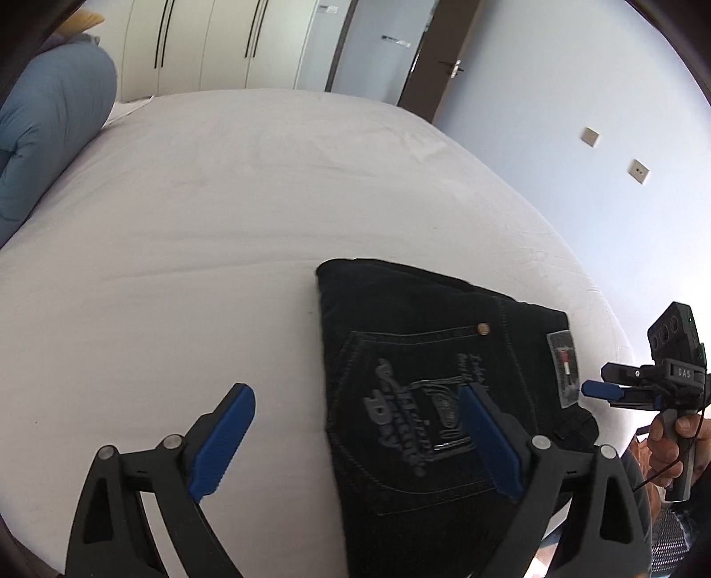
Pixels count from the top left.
nearer the camera, pixel <157, 395> or the white bed sheet @ <222, 200>:
pixel <157, 395>
nearer the camera, pixel <407, 187> or pixel <508, 295>:
pixel <508, 295>
nearer the camera, pixel <255, 462> or pixel <211, 452>:
pixel <211, 452>
nearer the camera, pixel <282, 134> or pixel <429, 527>:
pixel <429, 527>
distance the white bed sheet @ <222, 200> to pixel <429, 527> (cm):
40.5
Euclidean distance pixel <255, 462> to pixel <157, 395> (cm):
8.9
